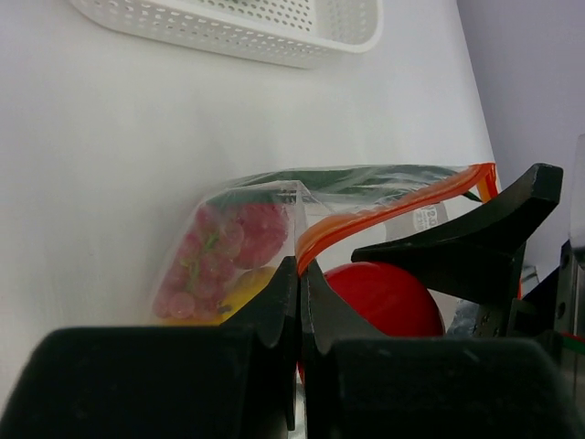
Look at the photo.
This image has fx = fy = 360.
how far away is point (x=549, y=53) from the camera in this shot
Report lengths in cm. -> 62.7 centimeters
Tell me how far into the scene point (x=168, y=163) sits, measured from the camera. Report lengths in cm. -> 33.8 centimeters
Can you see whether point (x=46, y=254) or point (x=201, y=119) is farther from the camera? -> Point (x=201, y=119)
